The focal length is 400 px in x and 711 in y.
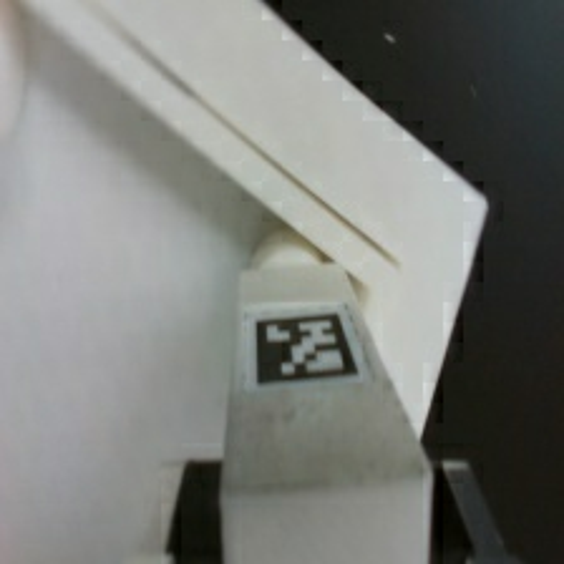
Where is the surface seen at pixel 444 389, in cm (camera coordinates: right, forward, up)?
(6.2, 15.7, -2.5)

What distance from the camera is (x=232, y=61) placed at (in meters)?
0.111

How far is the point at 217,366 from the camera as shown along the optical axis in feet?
0.489

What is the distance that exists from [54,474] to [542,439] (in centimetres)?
19.3

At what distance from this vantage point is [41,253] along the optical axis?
141mm

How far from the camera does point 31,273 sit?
142 mm

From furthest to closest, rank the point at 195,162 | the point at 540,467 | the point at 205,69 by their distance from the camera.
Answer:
the point at 540,467
the point at 195,162
the point at 205,69

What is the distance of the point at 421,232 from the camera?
12.0cm

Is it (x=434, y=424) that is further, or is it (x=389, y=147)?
(x=434, y=424)

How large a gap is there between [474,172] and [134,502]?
146mm

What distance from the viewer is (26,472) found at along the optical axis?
15.1 centimetres

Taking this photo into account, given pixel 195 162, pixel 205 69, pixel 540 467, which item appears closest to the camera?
pixel 205 69

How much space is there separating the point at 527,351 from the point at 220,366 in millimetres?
120

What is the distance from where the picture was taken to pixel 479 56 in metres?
0.143

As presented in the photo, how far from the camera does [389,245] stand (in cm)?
12.0

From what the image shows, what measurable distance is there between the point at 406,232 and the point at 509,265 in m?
0.059

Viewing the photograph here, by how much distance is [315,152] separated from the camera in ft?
0.379

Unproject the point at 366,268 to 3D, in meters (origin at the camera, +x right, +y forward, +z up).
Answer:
(0.024, 0.120, 0.002)

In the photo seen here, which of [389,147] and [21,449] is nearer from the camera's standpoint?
[389,147]

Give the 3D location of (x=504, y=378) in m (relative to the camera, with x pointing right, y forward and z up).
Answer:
(0.087, 0.158, -0.023)

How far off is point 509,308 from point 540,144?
0.118ft

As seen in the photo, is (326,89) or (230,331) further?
(230,331)
